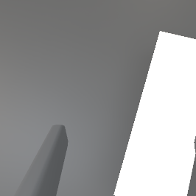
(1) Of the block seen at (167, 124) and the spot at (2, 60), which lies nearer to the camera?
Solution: The block seen at (167, 124)
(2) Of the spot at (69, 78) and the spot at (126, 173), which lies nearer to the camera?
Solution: The spot at (126, 173)
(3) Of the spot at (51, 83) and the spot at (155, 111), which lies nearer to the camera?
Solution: The spot at (155, 111)
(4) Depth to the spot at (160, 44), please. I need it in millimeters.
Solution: 225 mm
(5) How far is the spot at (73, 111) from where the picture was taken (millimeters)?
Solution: 253 mm
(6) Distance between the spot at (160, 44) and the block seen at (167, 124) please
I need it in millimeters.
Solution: 74 mm
